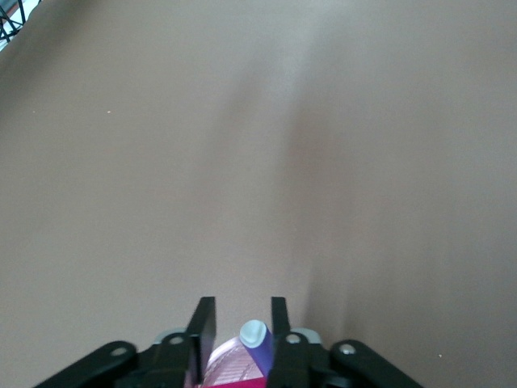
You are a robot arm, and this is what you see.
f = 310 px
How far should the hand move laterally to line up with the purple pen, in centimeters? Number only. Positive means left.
-0.7
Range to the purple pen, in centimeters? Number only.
17.1
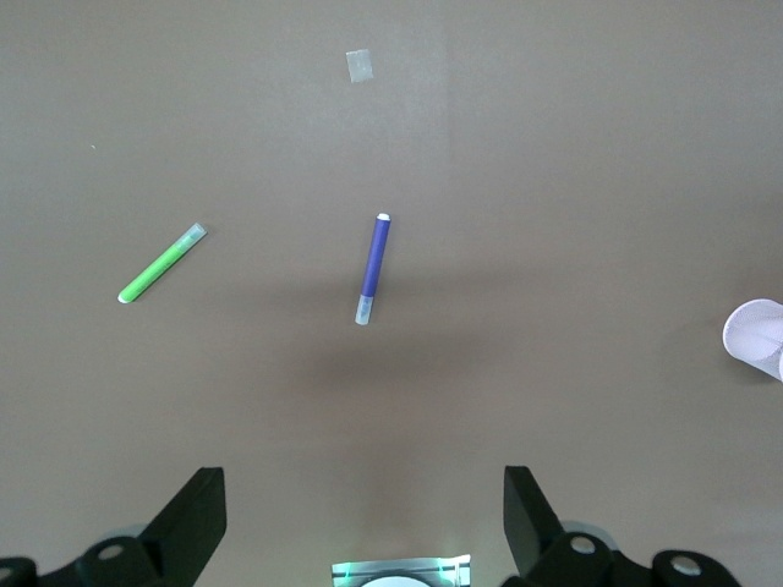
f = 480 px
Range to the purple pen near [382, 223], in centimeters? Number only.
53.0
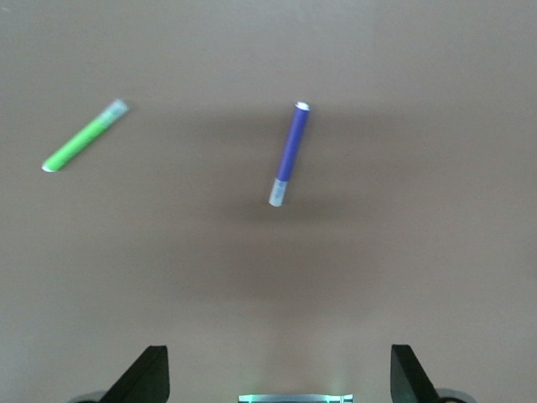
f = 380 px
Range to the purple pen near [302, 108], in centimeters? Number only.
43.1
